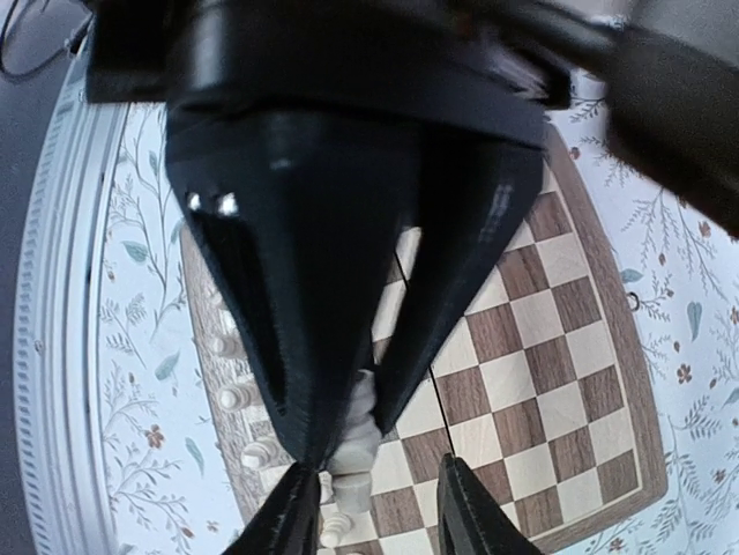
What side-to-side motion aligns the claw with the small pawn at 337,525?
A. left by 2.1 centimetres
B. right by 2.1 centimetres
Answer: A
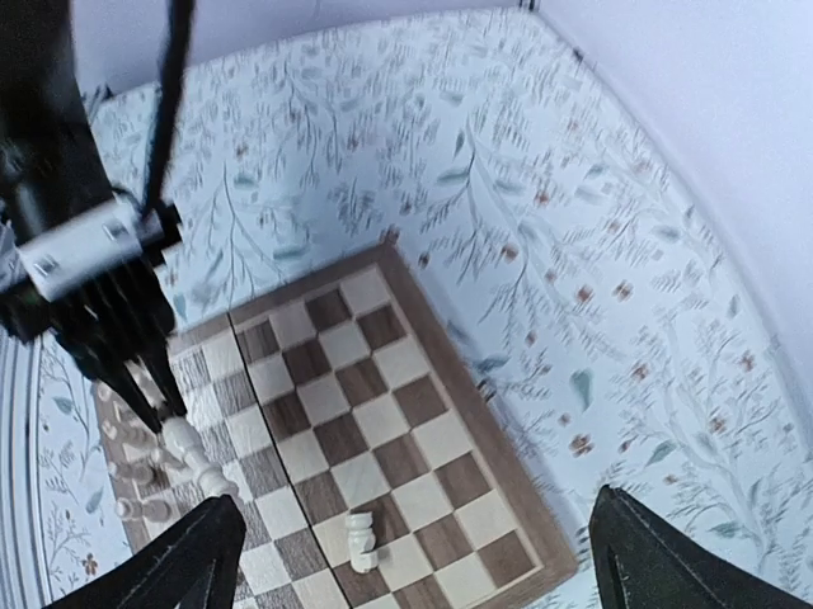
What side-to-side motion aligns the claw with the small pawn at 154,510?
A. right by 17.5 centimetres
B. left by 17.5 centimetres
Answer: B
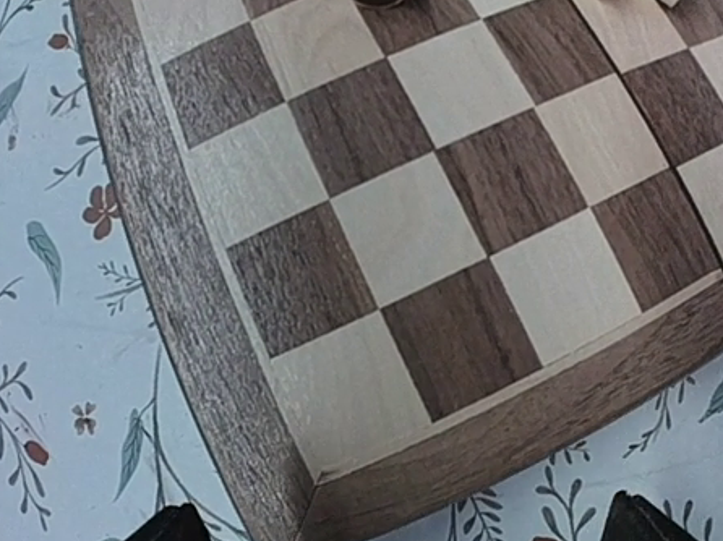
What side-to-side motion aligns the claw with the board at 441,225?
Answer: right by 1.0 centimetres
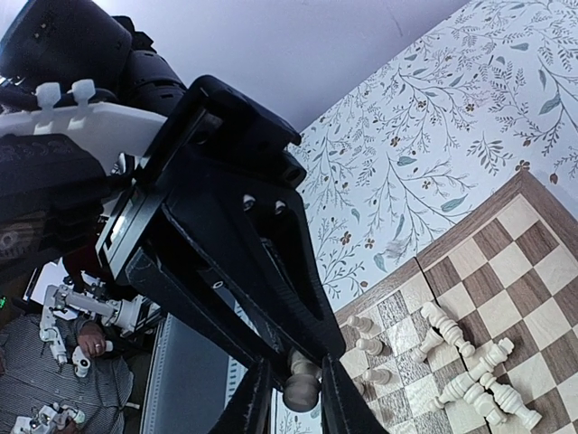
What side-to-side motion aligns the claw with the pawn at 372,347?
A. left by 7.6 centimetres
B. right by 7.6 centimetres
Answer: B
